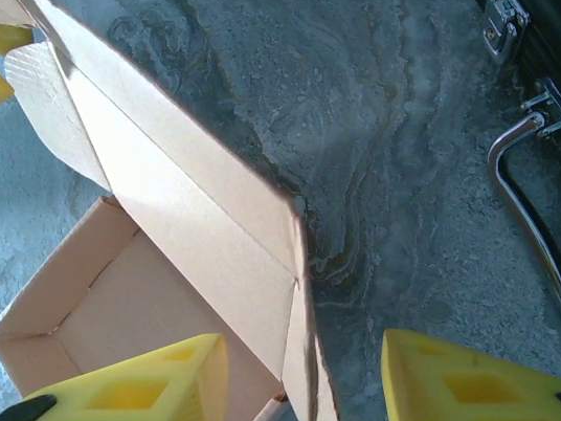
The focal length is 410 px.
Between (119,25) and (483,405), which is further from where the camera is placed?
(119,25)

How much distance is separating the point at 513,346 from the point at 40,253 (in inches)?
12.20

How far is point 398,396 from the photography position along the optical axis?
80mm

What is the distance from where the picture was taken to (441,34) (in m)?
0.23

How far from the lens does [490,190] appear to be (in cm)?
20.6

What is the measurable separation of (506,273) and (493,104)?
0.09 m

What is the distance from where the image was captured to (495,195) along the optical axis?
0.20 m

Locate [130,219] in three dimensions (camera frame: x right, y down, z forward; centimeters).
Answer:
(-9.5, 0.5, 26.3)

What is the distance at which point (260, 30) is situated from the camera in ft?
0.91

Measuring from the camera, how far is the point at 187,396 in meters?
0.07

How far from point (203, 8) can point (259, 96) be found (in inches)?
3.67

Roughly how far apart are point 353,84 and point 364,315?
0.446 ft

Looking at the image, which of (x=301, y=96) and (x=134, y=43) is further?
(x=134, y=43)

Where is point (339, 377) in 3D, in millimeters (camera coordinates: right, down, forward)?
(31, 87, 214)

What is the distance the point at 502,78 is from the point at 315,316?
0.547 feet

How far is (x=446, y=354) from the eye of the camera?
76 millimetres

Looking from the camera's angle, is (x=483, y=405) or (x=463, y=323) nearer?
(x=483, y=405)

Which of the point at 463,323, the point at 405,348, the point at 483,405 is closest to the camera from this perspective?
the point at 483,405

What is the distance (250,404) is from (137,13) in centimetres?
29.8

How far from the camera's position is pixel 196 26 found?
30.0 cm

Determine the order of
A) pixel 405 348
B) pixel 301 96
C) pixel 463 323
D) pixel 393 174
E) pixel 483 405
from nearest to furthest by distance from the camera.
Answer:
pixel 483 405 → pixel 405 348 → pixel 463 323 → pixel 393 174 → pixel 301 96

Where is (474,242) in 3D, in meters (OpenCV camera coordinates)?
(0.099, 0.016, 0.204)

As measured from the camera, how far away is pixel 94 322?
269 millimetres
